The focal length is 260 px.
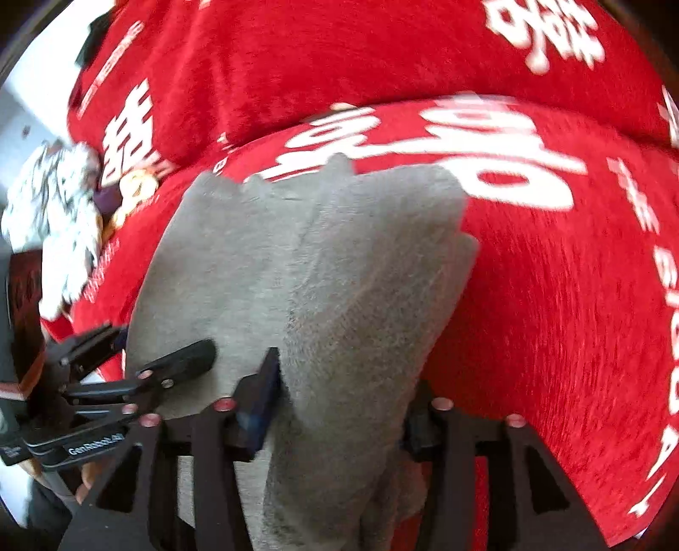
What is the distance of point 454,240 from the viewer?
94 mm

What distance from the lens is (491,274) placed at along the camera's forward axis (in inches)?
5.26

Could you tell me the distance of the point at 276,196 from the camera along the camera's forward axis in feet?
0.606

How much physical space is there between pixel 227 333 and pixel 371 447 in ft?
0.346

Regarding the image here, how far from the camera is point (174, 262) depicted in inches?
6.69

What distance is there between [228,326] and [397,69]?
1.199 feet

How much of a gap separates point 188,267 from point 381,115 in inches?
12.08

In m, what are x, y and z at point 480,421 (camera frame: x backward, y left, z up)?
(-0.070, -0.050, -0.045)

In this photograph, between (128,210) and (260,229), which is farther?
(128,210)

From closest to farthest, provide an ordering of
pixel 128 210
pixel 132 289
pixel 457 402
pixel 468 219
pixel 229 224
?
pixel 457 402 < pixel 468 219 < pixel 229 224 < pixel 132 289 < pixel 128 210

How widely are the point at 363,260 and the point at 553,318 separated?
0.115m

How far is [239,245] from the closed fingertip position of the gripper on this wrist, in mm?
103

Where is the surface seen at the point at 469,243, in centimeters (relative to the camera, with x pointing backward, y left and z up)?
(-9.6, -5.6, 1.9)

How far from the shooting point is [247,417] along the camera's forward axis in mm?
72

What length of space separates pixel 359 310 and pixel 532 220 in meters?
0.147

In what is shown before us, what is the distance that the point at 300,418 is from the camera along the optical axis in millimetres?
85

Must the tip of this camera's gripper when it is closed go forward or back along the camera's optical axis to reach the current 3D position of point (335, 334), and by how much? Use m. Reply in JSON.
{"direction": "back", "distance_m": 0.040}

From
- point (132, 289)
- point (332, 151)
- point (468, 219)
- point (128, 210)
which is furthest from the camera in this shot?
point (128, 210)

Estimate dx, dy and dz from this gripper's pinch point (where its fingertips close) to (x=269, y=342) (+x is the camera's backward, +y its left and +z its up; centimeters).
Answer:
(-0.4, 3.5, 0.8)

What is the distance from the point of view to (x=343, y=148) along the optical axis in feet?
0.889

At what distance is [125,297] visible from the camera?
1.169ft

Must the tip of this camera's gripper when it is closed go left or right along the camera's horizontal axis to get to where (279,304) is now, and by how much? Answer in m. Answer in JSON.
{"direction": "left", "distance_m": 0.031}

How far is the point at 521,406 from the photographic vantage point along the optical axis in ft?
0.320

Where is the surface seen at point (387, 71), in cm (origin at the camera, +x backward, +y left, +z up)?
(-25.6, -7.4, 29.5)

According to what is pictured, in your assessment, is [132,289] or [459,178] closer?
[459,178]

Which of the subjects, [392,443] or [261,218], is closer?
[392,443]
